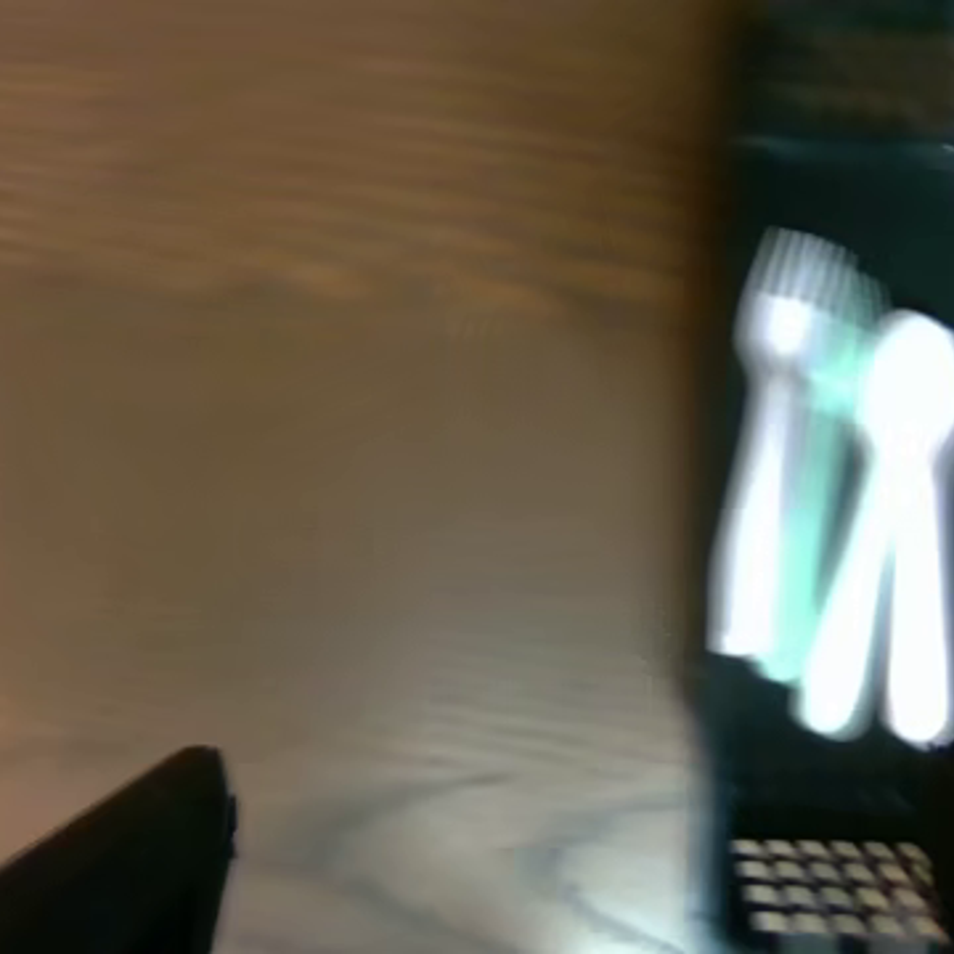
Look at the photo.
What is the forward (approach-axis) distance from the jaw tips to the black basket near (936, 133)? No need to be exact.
28 cm.
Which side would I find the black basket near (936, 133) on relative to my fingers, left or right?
Right.
